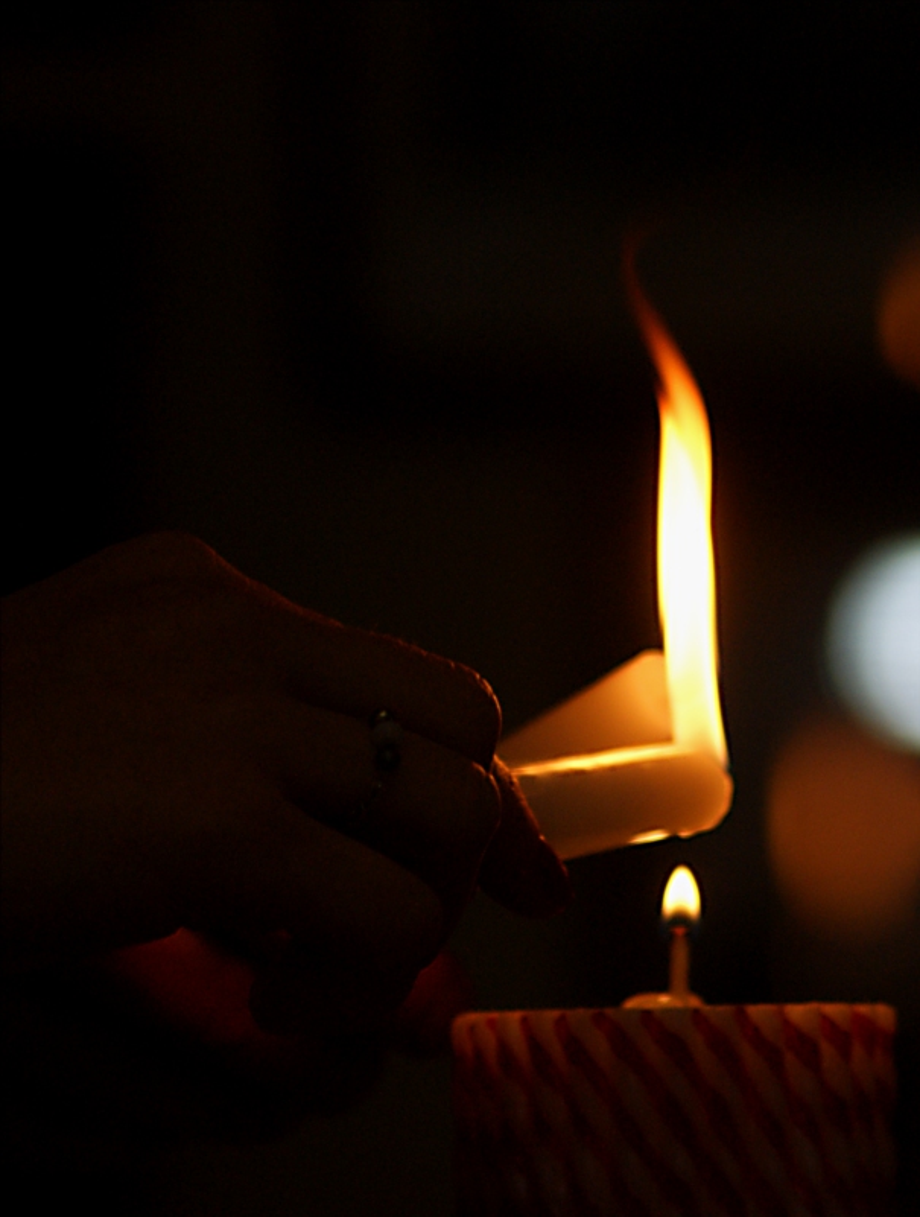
Guess the length of the burning wick at 680,942.
Answer:
My estimate is 2.5 cm.
How distant is the burning wick at 680,942 from the candle body at 615,767?
Answer:
Somewhere around 3.5 cm.
